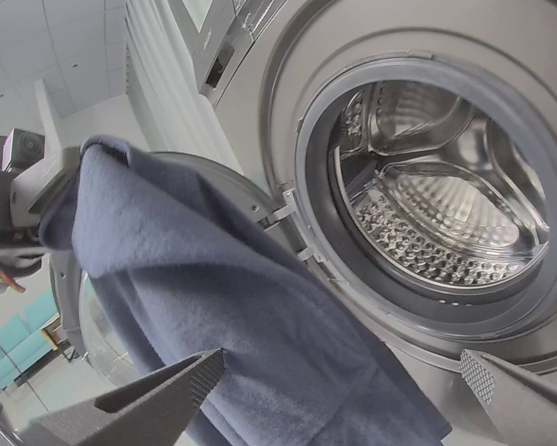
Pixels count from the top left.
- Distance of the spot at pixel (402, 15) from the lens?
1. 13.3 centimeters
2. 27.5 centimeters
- 1.
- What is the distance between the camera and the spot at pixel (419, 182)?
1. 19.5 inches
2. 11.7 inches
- 1.
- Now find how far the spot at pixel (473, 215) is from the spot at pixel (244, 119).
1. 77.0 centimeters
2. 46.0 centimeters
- 2.
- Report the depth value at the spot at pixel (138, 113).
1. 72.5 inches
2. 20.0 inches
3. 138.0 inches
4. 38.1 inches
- 3.
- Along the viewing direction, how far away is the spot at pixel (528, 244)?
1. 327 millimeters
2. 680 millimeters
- 1.
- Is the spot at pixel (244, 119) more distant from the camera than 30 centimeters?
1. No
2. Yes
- 2.
